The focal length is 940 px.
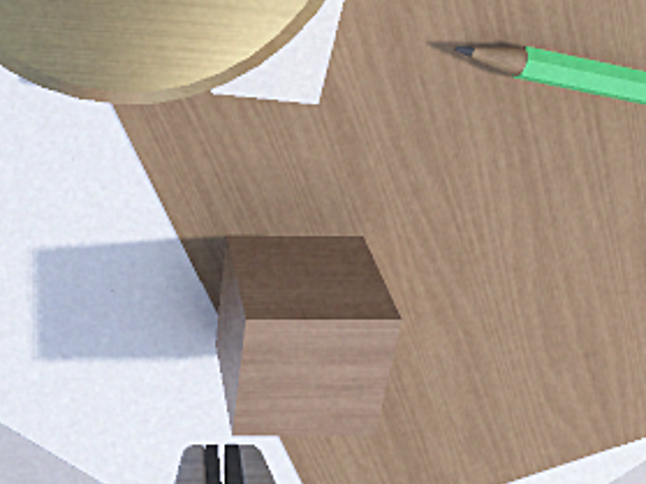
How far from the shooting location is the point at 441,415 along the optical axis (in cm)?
36.6

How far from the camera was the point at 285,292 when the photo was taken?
0.917ft

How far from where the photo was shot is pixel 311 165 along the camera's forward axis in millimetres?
295

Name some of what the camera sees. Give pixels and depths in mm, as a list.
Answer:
- block (304, 336): 273 mm

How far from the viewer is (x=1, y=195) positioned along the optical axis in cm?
27.8
